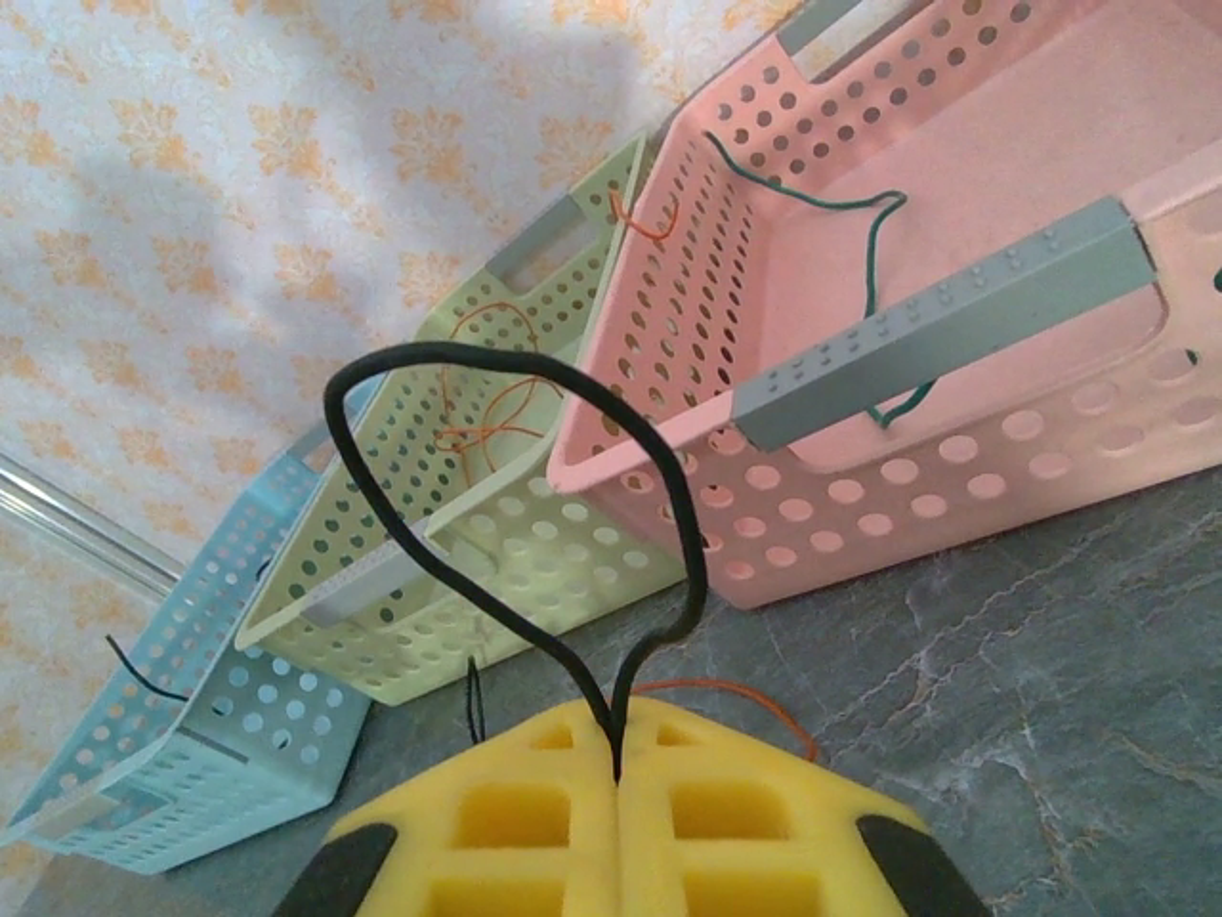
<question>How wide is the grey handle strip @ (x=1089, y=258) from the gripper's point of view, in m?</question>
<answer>Roughly 0.016 m.</answer>
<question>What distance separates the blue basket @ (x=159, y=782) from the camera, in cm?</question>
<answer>32.3 cm or so.</answer>
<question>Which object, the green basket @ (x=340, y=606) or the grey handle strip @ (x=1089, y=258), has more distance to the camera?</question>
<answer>The green basket sits farther back.</answer>
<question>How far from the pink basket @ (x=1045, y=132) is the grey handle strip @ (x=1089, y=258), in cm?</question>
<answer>Estimated: 21.5 cm.</answer>
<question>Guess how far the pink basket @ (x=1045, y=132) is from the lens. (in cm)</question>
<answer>Estimated at 29.4 cm.</answer>
